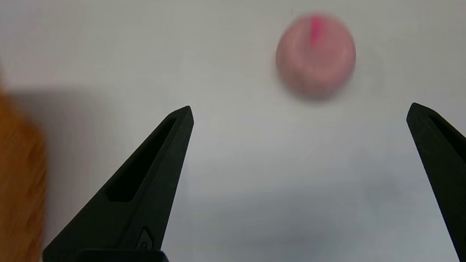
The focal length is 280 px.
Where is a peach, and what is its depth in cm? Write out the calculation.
Pixel: (316, 54)
Endpoints: (286, 85), (345, 26)
Size in the image = √((345 − 286)² + (85 − 26)²) = 83 px
Real size ≈ 6.6 cm
Distance from the camera = focal length × real size / size in the image = 280 × 6.6 / 83 = 22.3 cm
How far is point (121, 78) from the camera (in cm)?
23.6
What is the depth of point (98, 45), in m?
0.239
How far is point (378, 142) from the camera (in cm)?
24.9
